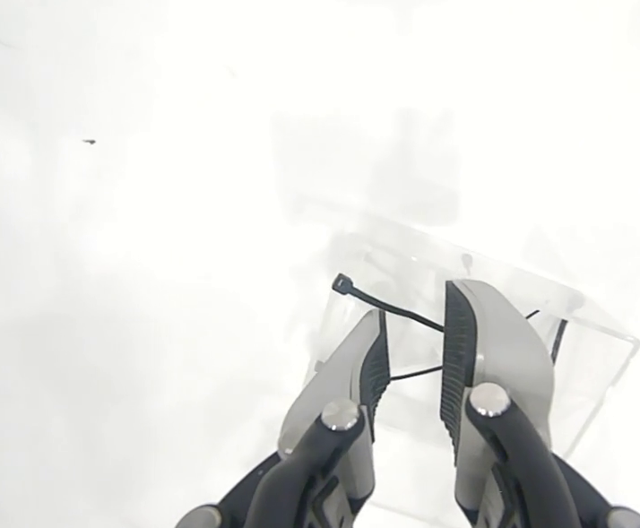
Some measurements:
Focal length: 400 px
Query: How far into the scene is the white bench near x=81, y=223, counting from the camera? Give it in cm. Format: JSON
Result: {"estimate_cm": 18.6}
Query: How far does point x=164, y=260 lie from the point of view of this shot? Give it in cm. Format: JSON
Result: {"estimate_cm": 18.0}
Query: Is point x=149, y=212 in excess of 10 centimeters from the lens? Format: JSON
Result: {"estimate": true}
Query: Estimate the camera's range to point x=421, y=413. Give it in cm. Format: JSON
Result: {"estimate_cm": 16.6}
